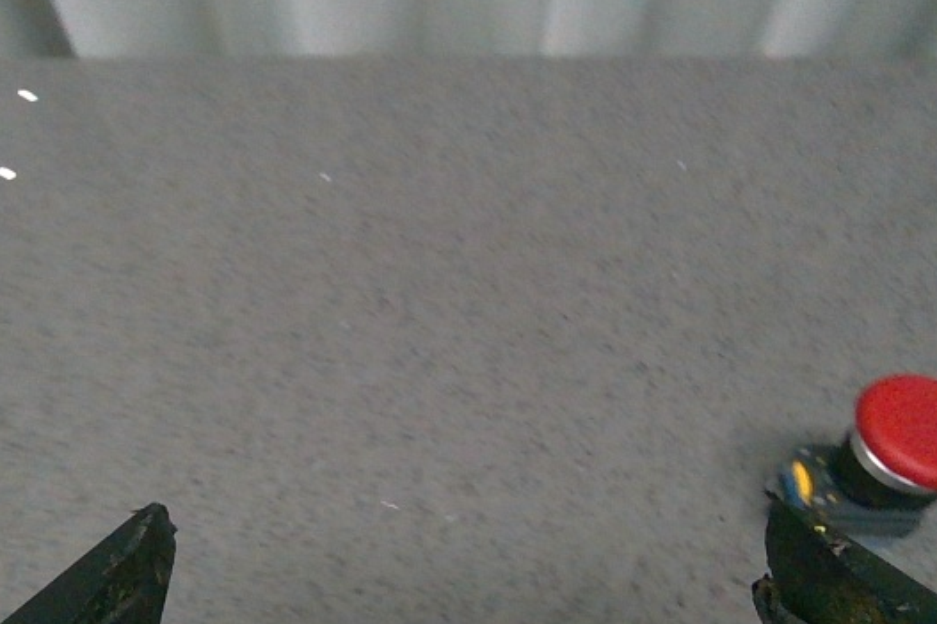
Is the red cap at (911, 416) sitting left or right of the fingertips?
right

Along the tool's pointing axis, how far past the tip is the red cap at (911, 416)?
3.7in

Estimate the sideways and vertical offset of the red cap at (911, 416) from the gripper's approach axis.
5.7in to the right and 1.9in down

